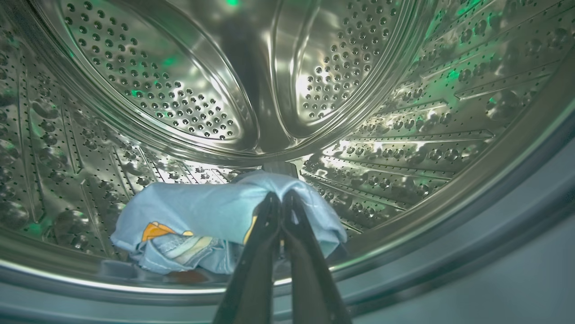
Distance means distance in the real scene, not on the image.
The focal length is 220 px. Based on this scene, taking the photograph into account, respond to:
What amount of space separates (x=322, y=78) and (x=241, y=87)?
0.379 feet

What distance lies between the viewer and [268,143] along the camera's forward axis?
0.377 m

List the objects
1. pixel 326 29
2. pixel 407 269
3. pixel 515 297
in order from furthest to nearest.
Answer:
1. pixel 326 29
2. pixel 407 269
3. pixel 515 297

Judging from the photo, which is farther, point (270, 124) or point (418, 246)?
point (270, 124)

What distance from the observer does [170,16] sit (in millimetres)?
252

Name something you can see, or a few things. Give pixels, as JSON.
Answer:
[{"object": "clothes", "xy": [202, 211]}]

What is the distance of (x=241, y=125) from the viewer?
1.179ft

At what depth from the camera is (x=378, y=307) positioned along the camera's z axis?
0.115 meters

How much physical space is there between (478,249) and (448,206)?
0.025 meters

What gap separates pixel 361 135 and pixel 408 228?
0.669 feet

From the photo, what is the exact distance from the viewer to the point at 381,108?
0.305 metres

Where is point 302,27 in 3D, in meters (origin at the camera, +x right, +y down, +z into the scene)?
(0.022, -0.157, 0.270)

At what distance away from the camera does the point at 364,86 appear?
1.017 ft

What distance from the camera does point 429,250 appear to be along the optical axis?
113 millimetres

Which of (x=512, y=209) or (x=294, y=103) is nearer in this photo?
(x=512, y=209)

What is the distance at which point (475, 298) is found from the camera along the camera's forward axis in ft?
0.295

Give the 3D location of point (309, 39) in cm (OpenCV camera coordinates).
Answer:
(3.1, -14.8, 28.2)

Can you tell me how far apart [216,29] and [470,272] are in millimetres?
306
